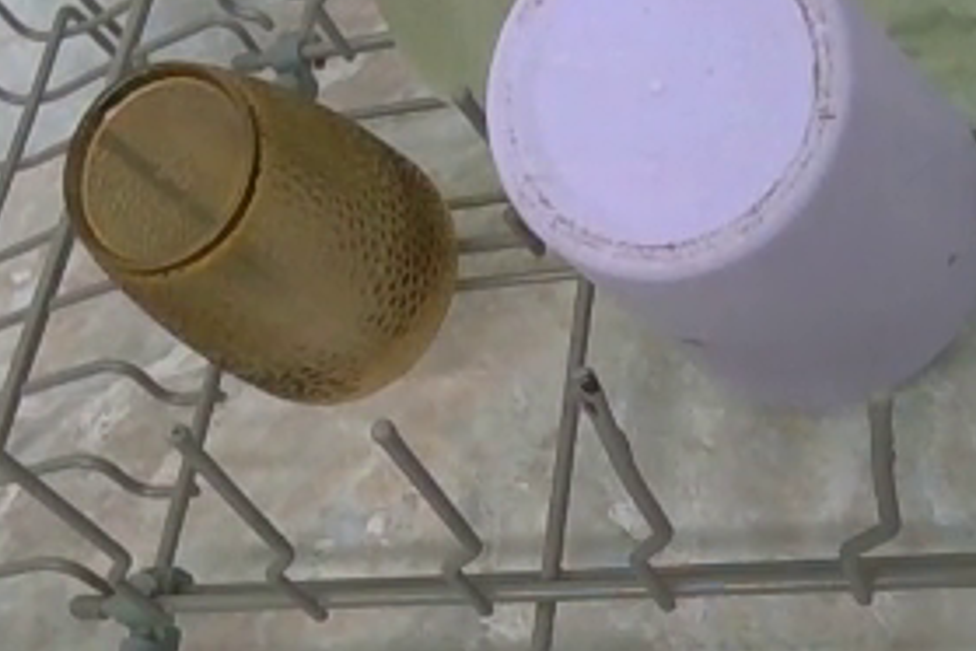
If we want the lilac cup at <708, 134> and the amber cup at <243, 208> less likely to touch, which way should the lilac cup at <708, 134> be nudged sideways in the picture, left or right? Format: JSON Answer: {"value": "right"}
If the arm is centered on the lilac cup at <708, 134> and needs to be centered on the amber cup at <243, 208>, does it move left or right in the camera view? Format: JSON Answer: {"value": "left"}
